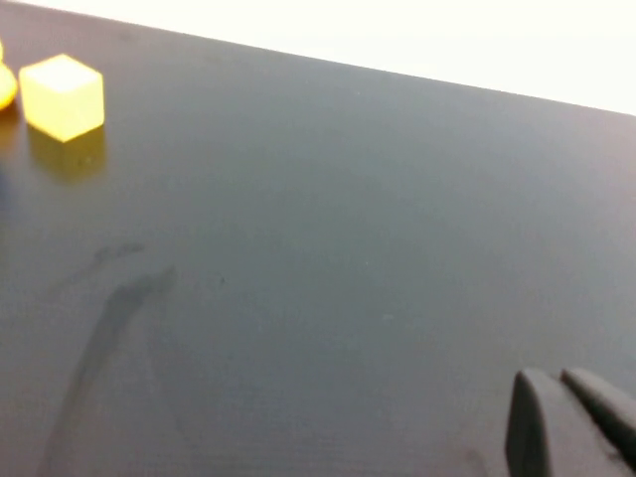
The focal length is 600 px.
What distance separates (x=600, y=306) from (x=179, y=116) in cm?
30.7

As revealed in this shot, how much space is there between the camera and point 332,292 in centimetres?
33.2

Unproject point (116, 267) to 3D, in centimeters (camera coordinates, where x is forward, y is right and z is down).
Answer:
(31.8, -10.2, 1.2)

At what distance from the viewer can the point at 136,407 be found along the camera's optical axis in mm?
262

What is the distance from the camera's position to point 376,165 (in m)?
0.434

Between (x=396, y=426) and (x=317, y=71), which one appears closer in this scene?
(x=396, y=426)

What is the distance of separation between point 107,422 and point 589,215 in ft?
1.153

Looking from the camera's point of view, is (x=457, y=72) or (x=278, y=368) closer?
(x=278, y=368)

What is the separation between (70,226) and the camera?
0.335 meters

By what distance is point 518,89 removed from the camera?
0.603 m

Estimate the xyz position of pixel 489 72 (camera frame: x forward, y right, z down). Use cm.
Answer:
(59.9, 17.8, -17.2)

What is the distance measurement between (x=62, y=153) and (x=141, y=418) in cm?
19.8

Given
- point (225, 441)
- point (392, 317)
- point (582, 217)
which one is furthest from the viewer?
point (582, 217)

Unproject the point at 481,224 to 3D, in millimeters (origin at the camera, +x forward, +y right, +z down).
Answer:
(404, 115, -14)

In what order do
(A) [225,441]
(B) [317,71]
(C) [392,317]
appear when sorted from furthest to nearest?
1. (B) [317,71]
2. (C) [392,317]
3. (A) [225,441]

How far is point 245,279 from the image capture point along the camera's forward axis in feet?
1.075

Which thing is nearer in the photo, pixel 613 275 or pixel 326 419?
pixel 326 419

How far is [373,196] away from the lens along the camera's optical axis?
1.328ft

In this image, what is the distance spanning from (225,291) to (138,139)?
14.7cm

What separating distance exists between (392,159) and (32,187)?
24.2cm

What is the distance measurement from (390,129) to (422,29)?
149mm

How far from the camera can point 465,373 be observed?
0.308 m

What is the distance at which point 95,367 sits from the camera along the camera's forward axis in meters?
0.273
